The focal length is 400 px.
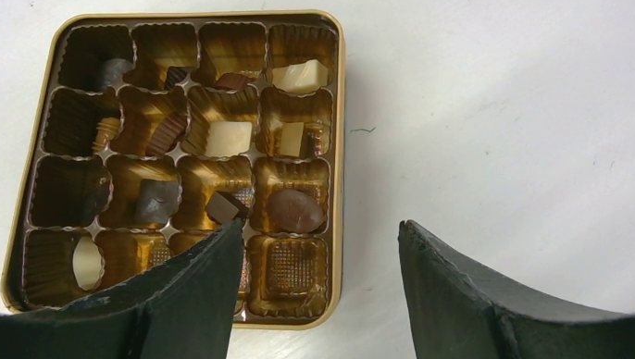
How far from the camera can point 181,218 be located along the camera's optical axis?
8.93 inches

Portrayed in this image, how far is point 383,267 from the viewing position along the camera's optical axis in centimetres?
25.5

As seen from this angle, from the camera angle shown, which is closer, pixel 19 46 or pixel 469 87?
pixel 469 87

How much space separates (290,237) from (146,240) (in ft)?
0.30

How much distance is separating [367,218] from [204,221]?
0.338 ft

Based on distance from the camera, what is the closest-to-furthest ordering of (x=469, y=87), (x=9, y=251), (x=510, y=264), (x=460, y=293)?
1. (x=460, y=293)
2. (x=9, y=251)
3. (x=510, y=264)
4. (x=469, y=87)

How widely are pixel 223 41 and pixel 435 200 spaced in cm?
17.1

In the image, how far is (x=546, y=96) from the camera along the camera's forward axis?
0.27 meters

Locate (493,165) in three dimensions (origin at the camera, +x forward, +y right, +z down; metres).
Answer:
(0.264, 0.117, -0.010)

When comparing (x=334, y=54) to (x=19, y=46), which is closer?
(x=334, y=54)

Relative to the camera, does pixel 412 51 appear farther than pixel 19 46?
No

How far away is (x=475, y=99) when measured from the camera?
27.5 cm

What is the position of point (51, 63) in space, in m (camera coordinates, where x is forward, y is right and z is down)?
(0.246, -0.162, -0.071)

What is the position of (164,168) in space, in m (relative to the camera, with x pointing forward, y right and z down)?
(0.246, -0.094, -0.006)

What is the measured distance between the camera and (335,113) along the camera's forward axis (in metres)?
0.22

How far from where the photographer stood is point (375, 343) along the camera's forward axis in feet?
0.80

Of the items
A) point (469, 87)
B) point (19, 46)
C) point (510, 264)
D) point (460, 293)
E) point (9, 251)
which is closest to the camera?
point (460, 293)

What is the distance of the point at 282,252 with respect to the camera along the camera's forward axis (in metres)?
0.25

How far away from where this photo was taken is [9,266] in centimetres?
21.6

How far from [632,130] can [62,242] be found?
367mm

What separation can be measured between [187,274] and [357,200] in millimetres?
183

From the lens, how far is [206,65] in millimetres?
256

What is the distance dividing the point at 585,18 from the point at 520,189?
5.43 inches
